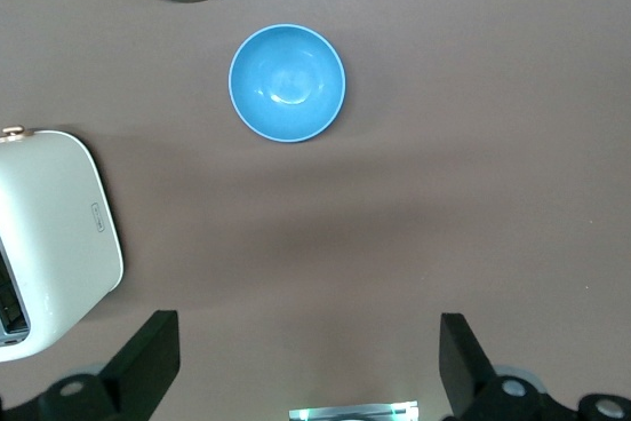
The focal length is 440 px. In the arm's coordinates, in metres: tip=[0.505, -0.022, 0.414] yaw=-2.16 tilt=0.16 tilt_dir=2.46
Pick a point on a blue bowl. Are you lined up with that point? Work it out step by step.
Blue bowl: pixel (286, 72)
Going straight down, the gripper lands at: (335, 123)
Offset right in the image ≈ -0.059 m
Offset up in the image ≈ 0.067 m
Image right, in the arm's axes = (cos(yaw), sin(yaw)) = (cos(-2.16), sin(-2.16)) = (-0.556, -0.831)
Image up, in the arm's axes = (-sin(yaw), cos(yaw)) = (0.831, -0.556)
Move = offset right × image right + offset up × image up = -0.059 × (-0.556, -0.831) + 0.067 × (0.831, -0.556) = (0.088, 0.012) m
Target = tip + move = (0.505, -0.022) + (0.088, 0.012) = (0.593, -0.010) m
Distance to move = √(0.088² + 0.012²) = 0.089 m
Lined up (within 0.02 m)? 0.089 ≥ 0.02, so no
